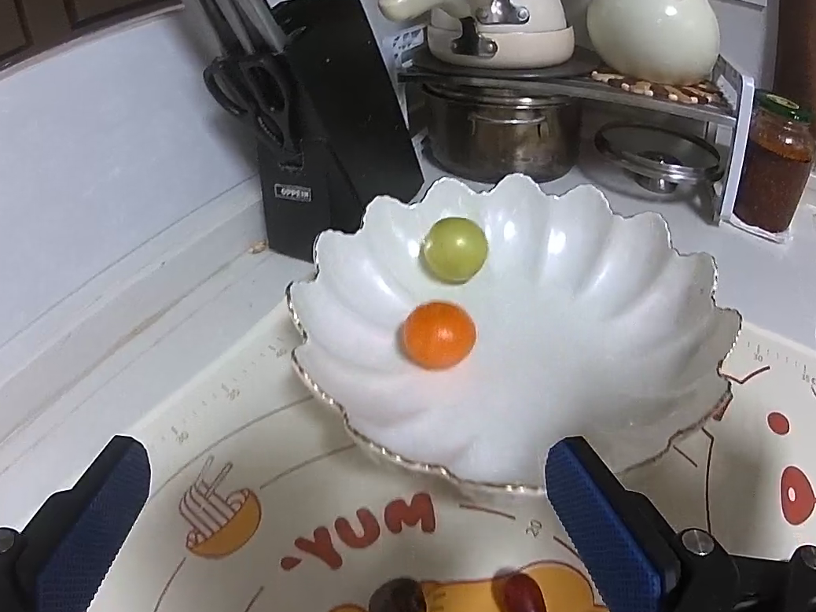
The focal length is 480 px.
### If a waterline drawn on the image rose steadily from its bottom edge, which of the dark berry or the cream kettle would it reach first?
the dark berry

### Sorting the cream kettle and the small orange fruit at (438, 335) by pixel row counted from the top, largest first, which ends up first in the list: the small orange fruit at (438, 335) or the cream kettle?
the small orange fruit

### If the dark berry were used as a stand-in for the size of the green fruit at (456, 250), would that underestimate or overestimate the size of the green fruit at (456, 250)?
underestimate

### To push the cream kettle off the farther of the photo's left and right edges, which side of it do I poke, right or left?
right

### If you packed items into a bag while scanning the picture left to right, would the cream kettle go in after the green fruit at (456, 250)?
yes

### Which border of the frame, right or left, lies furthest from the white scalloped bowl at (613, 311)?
left

